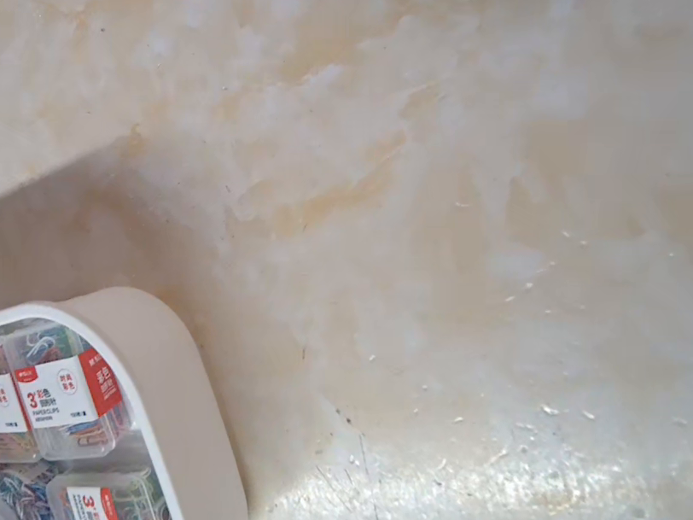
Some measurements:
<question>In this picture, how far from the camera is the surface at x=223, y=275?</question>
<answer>About 25.8 centimeters</answer>
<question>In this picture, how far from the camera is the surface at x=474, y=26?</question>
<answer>About 21.1 centimeters</answer>
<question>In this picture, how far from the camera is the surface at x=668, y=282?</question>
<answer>About 21.5 centimeters</answer>
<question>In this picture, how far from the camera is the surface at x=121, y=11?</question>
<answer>About 24.2 centimeters</answer>
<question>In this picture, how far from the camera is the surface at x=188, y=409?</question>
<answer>About 23.0 centimeters</answer>
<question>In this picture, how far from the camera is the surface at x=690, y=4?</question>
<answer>About 19.7 centimeters</answer>
